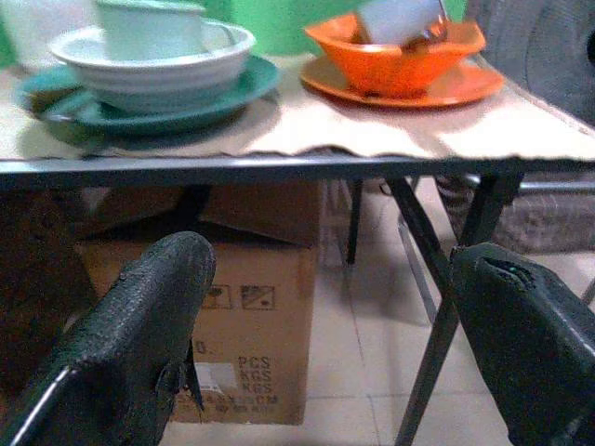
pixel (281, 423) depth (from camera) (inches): 31.2
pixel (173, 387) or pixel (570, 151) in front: pixel (173, 387)
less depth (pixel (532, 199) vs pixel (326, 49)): pixel (326, 49)
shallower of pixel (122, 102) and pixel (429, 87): pixel (122, 102)
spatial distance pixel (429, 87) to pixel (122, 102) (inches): 12.5
